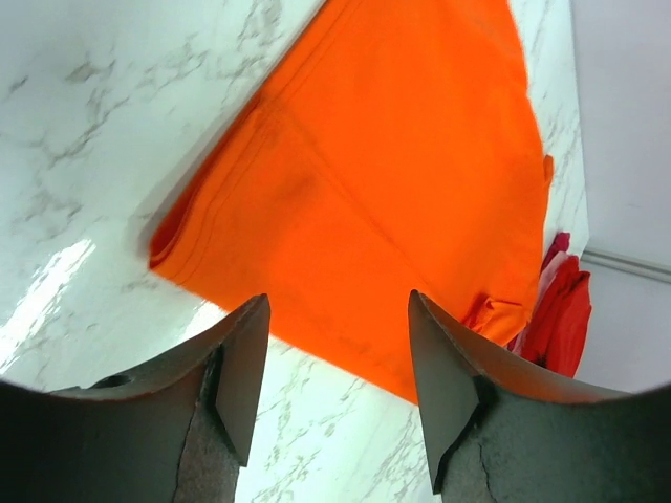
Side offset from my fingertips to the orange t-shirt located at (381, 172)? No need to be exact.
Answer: right 3 cm
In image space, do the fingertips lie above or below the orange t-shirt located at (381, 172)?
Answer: below
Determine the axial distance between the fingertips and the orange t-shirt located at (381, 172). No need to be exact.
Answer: around 16 cm
